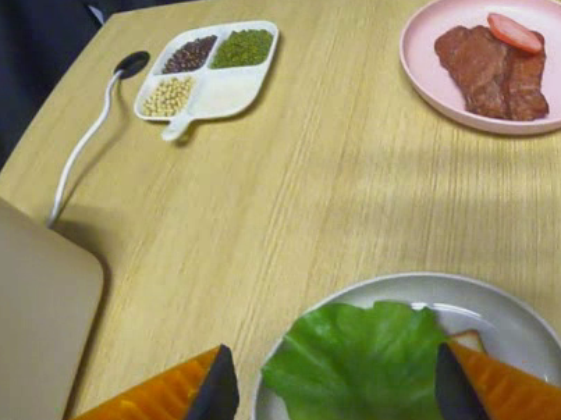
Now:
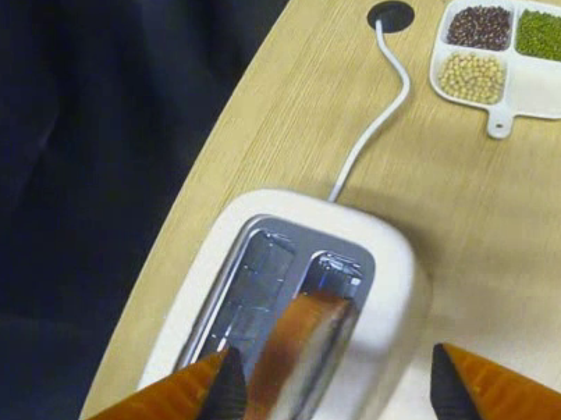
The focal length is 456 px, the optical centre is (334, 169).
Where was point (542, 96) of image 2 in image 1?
[224, 99]
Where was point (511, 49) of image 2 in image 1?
[206, 66]
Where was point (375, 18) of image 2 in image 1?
[119, 68]
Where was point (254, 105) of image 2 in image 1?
[26, 152]
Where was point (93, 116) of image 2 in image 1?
out of view
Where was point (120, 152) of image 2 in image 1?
out of view
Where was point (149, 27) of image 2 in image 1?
out of view
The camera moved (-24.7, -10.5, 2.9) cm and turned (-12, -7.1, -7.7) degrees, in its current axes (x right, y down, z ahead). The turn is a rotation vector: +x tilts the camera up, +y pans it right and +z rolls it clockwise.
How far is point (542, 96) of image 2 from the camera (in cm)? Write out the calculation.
Match in image 1: (224, 99)
Lens distortion: too large to triangulate
Depth ≈ 40.9 cm
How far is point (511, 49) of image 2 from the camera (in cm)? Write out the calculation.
Match in image 1: (206, 66)
Lens distortion: too large to triangulate
Depth ≈ 43.7 cm
